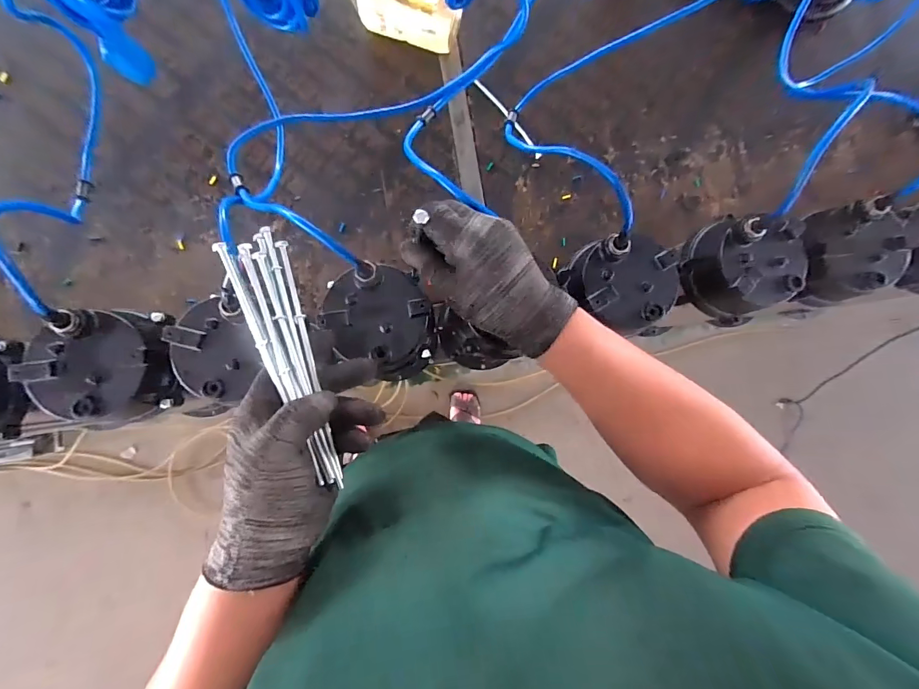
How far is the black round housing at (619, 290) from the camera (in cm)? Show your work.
Opposite edges: (587, 245), (666, 315)
Real size ≈ 12.3 cm
Size in pixels = √((666 - 587)² + (315 - 245)²) = 106 px
Focal length ≈ 410 px
Distance from the camera = focal length · real size / size in pixels = 410 · 12.3 / 106 = 47.6 cm
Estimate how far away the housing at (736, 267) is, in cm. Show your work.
Opposite edges: (679, 267), (807, 267)
Real size ≈ 16.1 cm
Size in pixels = 807 - 679 = 128 px
Distance from the camera = focal length · real size / size in pixels = 410 · 16.1 / 128 = 51.6 cm
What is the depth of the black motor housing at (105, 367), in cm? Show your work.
Opposite edges: (7, 374), (173, 375)
Real size ≈ 17.2 cm
Size in pixels = √((173 - 7)² + (375 - 374)²) = 166 px
Distance from the camera = focal length · real size / size in pixels = 410 · 17.2 / 166 = 42.5 cm
